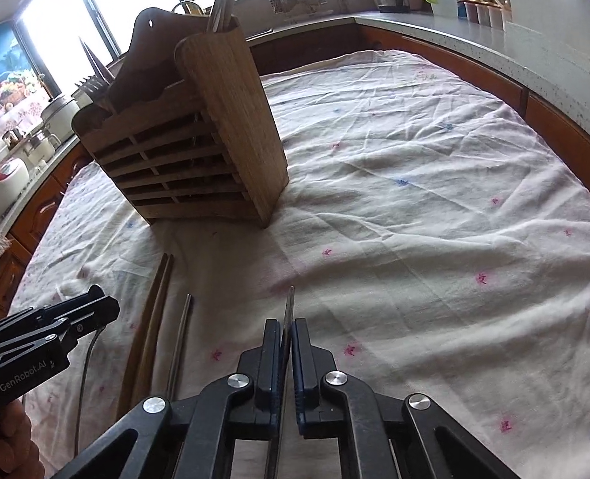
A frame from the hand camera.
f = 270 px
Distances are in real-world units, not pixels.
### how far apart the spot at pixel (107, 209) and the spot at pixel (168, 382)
About 0.284 m

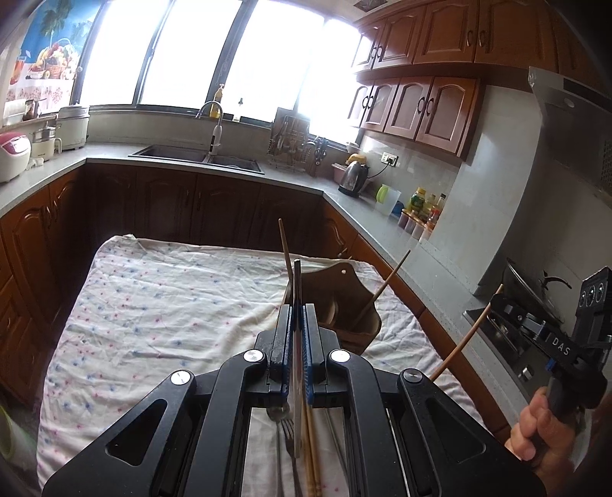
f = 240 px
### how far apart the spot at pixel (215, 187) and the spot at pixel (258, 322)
About 0.951 m

